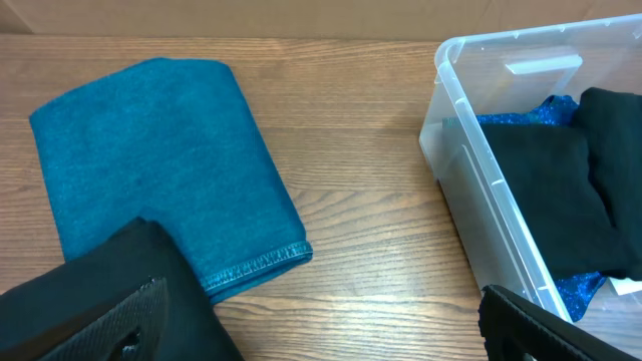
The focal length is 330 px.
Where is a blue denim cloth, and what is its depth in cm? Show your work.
Location: (152, 150)
Edges: (59, 233), (264, 144)
Size in the image = sqrt((264 - 59)^2 + (233 - 144)^2) = 223 px
True size ≈ 22.5 cm
Distance from the camera = focal length * true size / size in the image = 330 * 22.5 / 223 = 33.3 cm
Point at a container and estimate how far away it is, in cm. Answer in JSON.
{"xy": [503, 69], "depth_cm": 33.9}
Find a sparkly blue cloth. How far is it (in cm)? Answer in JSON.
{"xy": [578, 287], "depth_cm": 29.5}
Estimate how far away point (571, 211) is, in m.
0.284
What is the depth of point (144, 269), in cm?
27.2
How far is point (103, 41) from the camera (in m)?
0.495
